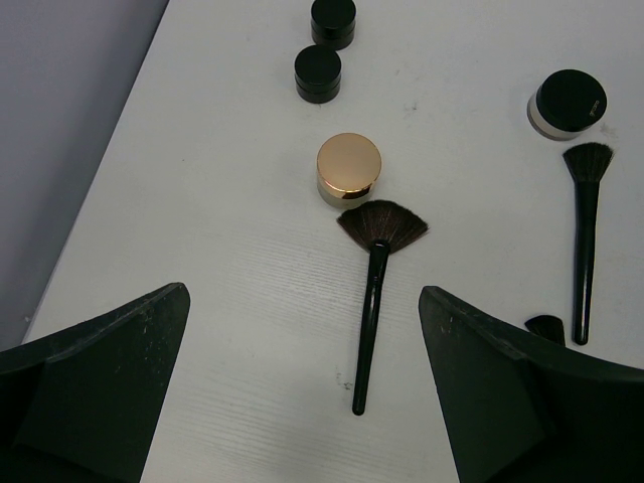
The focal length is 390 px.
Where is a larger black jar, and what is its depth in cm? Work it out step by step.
Pixel: (569, 100)
Endpoints: (548, 77), (584, 130)
Size in pixels = sqrt((584 - 548)^2 + (130 - 77)^2) = 64 px
Actual size ≈ 6.0 cm
Distance from the camera = focal length * actual size / size in pixels = 390 * 6.0 / 64 = 36.6 cm
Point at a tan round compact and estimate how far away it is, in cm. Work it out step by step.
Pixel: (348, 169)
Endpoints: (348, 133), (348, 208)
Size in pixels = 208 - 133 = 75 px
Actual size ≈ 6.5 cm
Distance from the camera = focal length * actual size / size in pixels = 390 * 6.5 / 75 = 33.8 cm
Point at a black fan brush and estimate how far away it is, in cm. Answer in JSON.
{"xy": [374, 283], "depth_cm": 34.3}
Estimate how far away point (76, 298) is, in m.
0.352
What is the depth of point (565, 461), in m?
0.066
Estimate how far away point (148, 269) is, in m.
0.357
